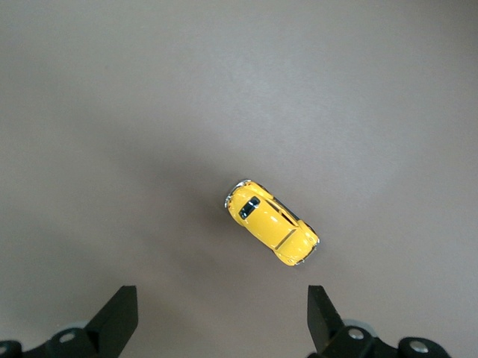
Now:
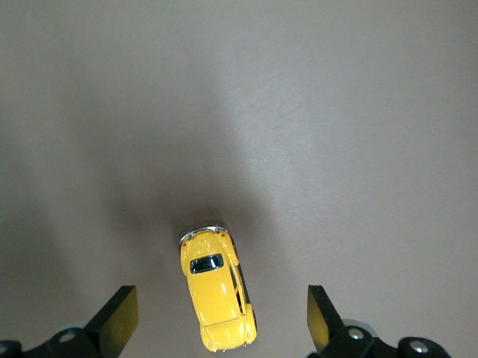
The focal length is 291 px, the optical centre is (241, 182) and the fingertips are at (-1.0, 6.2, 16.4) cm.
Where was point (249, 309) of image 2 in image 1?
[301, 223]
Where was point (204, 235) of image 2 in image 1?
[237, 192]
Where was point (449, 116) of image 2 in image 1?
out of view
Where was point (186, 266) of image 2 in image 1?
[238, 218]
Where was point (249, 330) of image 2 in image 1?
[309, 236]
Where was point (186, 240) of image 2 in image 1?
[228, 203]
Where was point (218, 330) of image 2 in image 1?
[289, 248]
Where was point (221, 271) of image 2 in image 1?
[261, 205]
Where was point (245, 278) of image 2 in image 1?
[285, 204]
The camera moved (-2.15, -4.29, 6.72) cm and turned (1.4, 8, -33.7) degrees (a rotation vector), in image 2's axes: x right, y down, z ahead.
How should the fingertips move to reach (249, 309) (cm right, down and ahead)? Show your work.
Match in image 1: (301, 223)
Lens distortion: small
Without the rotation = (301, 223) rotated by (-1.4, -8, 33.7) degrees = (228, 244)
Disparity in y = 244 - 309 = -65 px
Pixels from centre = 244 - 182 = 62 px
Depth = (focal length × move down - pixels from centre × move ahead) / disparity = (291 × (-4.29) - 62 × 6.72) / (-65) = (-1248.39 - 416.64) / (-65) = -1665.03 / (-65) = 25.6 cm
Right of the camera ≈ 0.7 cm
Down from the camera ≈ 11.4 cm
Offset = (right, down, depth) - fingertips = (0.7, 11.4, 25.6) - (-1.0, 6.2, 16.4) = (1.7, 5.2, 9.2) cm
Between the fingers? no
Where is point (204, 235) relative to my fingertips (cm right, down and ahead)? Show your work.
Match in image 1: (237, 192)
Lens distortion: small
Without the rotation = (237, 192) rotated by (-1.4, -8, 33.7) degrees = (191, 183)
Disparity in y = 183 - 235 = -52 px
Pixels from centre = 183 - 182 = 1 px
Depth = (focal length × move down - pixels from centre × move ahead) / disparity = (291 × (-4.29) - 1 × 6.72) / (-52) = (-1248.39 - 6.72) / (-52) = -1255.11 / (-52) = 24.1 cm
Right of the camera = (x - centre x) × depth / focal length = (204 - 241) × 24.1 / 291 = -3.1 cm
Down from the camera = (y - centre y) × depth / focal length = (235 - 182) × 24.1 / 291 = 4.4 cm
Offset = (right, down, depth) - fingertips = (-3.1, 4.4, 24.1) - (-1.0, 6.2, 16.4) = (-2.1, -1.8, 7.7) cm
Between the fingers? no
